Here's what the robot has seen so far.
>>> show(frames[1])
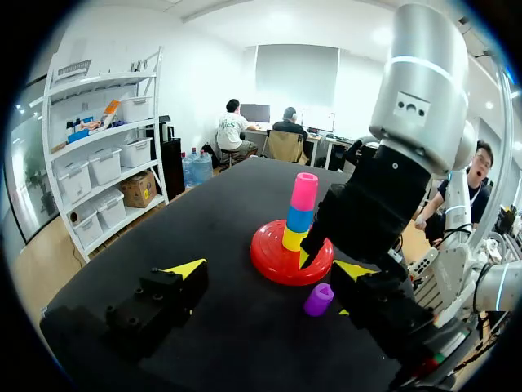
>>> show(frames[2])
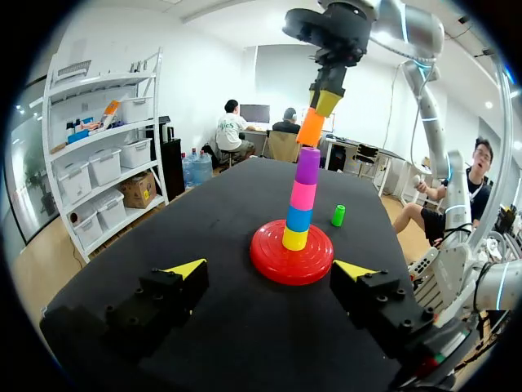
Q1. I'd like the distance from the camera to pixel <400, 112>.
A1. 2.23 meters

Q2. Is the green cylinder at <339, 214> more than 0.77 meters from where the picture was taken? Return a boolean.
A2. false

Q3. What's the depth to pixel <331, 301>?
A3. 0.24 meters

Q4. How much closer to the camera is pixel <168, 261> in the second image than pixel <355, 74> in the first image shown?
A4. 2.00 meters

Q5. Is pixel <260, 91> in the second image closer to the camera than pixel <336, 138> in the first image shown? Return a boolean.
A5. false

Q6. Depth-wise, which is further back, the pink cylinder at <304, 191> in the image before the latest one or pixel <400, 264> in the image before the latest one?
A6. the pink cylinder at <304, 191> in the image before the latest one

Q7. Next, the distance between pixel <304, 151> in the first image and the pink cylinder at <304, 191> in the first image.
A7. 2.06 meters

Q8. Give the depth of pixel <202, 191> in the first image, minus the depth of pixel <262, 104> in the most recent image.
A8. -2.09 meters

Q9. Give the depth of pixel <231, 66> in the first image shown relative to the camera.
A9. 2.42 meters

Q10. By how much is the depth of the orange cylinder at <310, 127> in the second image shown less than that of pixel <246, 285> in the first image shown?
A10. 0.04 meters

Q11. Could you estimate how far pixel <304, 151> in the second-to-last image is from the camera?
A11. 2.19 meters

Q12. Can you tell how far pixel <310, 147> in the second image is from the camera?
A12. 0.24 meters

